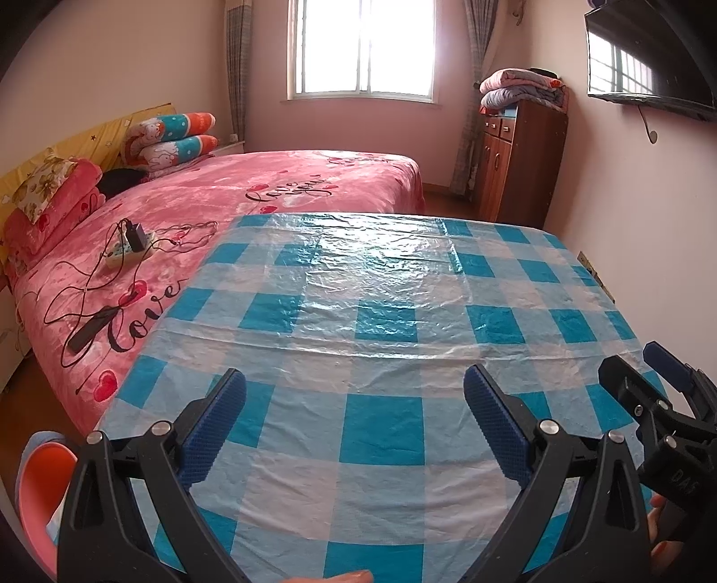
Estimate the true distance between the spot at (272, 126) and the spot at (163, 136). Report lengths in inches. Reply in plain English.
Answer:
Between the spot at (272, 126) and the spot at (163, 136), the distance is 52 in.
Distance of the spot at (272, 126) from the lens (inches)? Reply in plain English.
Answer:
The camera is separated from the spot at (272, 126) by 93 in.
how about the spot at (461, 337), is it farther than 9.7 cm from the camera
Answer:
Yes
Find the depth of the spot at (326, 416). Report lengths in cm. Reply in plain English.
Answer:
The spot at (326, 416) is at a depth of 18 cm.
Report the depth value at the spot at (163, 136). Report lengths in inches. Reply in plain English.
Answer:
The range from the camera to the spot at (163, 136) is 51 in.
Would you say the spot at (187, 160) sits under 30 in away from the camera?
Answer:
No
